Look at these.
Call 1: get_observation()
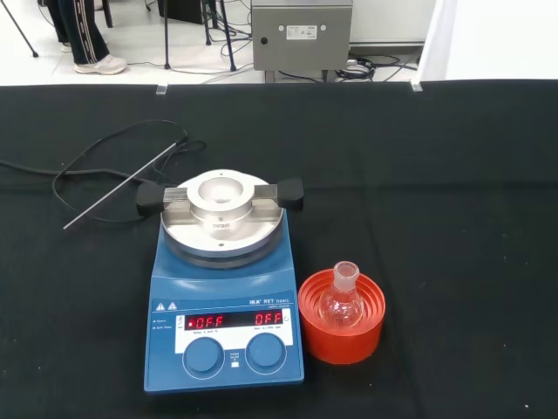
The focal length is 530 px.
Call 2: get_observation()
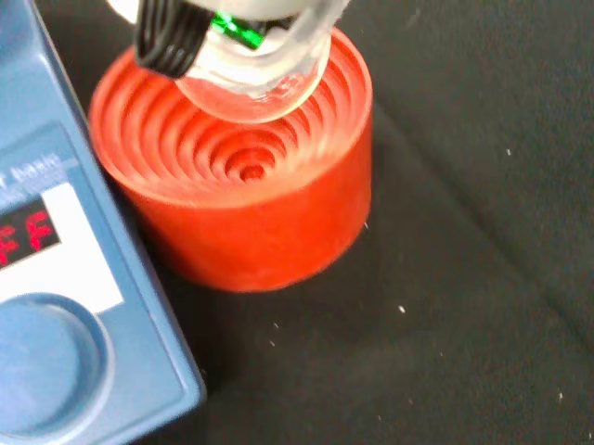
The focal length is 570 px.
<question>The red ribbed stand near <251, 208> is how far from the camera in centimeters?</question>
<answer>about 16.4 centimetres</answer>
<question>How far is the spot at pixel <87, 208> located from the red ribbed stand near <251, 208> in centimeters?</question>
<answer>about 4.9 centimetres</answer>
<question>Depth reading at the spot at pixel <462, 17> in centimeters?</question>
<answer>about 27.6 centimetres</answer>
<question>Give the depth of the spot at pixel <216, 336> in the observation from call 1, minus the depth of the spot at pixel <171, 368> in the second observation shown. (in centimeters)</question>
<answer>38.8 centimetres</answer>
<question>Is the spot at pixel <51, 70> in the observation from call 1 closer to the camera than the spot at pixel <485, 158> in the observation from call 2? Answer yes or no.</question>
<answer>no</answer>
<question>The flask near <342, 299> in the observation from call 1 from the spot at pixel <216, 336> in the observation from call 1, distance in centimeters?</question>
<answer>about 13.6 centimetres</answer>
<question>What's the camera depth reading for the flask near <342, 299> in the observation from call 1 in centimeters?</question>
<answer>about 56.3 centimetres</answer>
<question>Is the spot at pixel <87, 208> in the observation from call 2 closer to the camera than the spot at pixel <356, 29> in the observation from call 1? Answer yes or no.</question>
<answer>yes</answer>
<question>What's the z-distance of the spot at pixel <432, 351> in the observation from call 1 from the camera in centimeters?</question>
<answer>about 58.5 centimetres</answer>
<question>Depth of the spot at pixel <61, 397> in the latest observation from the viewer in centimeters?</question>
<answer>about 14.3 centimetres</answer>
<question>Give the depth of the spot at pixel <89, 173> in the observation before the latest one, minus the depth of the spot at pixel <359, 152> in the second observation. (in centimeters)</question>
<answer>63.8 centimetres</answer>
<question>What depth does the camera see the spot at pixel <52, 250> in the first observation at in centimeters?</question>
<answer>about 69.3 centimetres</answer>
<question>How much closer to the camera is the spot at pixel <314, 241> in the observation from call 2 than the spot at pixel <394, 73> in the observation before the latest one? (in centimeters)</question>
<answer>254.1 centimetres</answer>
